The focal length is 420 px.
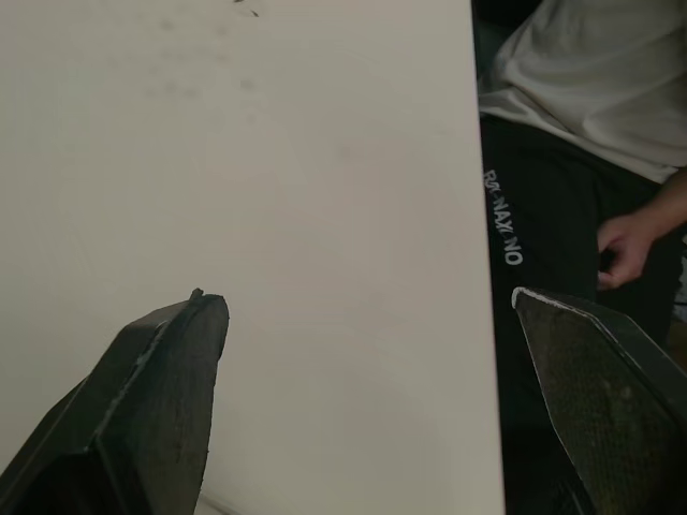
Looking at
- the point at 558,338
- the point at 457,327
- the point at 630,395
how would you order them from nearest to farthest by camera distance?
the point at 630,395
the point at 558,338
the point at 457,327

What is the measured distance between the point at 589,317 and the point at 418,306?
3.95 inches

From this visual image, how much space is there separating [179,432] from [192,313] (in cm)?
2.2

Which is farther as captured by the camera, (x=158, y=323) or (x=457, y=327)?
(x=457, y=327)

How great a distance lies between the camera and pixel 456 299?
18.0 cm

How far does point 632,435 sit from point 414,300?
0.112 m

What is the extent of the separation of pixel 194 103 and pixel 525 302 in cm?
16.3

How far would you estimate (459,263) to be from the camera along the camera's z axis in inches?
7.41

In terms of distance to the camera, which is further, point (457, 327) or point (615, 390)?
point (457, 327)

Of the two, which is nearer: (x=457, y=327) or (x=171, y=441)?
(x=171, y=441)

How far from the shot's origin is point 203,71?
0.647ft

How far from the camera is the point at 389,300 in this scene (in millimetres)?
171

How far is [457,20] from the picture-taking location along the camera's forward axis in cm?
25.2

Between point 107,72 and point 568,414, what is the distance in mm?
212

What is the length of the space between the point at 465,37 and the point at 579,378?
9.12 inches

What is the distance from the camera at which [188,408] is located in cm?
7.6

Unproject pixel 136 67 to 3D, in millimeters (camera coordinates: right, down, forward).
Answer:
(-92, -87, 190)

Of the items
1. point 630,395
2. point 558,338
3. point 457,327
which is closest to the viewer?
point 630,395

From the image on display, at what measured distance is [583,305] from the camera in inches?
3.16

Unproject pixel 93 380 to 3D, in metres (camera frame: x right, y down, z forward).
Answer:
(-0.037, 0.018, 0.062)

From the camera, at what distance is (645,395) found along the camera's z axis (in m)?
0.061

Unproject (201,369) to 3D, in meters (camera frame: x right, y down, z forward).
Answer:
(-0.028, 0.022, 0.084)

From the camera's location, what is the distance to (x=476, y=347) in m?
0.172
